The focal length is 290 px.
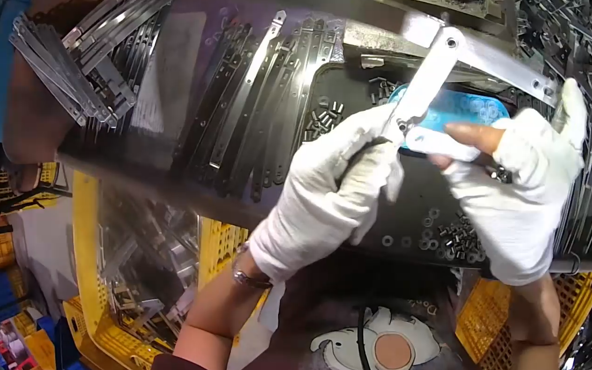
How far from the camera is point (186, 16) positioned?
0.394 metres

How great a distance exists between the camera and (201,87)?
39.8 centimetres

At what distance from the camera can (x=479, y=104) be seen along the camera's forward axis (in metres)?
0.261

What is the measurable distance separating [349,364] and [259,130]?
0.981 ft

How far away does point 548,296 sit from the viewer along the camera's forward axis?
17.1cm

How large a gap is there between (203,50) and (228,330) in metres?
0.391

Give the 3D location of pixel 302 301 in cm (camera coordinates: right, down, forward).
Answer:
(0.7, 15.6, 36.3)

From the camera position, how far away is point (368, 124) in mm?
153

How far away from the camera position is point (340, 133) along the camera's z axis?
0.533 feet

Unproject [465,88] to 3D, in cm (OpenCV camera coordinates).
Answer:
(18.3, -10.2, 25.9)

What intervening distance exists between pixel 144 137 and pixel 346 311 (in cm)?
39.9

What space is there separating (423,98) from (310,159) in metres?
0.074

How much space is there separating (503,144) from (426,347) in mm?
219

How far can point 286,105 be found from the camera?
37.0 cm

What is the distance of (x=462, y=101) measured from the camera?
26.8 centimetres

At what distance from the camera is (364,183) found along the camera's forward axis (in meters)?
0.165

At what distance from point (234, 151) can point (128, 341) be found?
30.54 inches

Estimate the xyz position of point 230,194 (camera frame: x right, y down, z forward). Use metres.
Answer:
(-0.094, 0.014, 0.406)
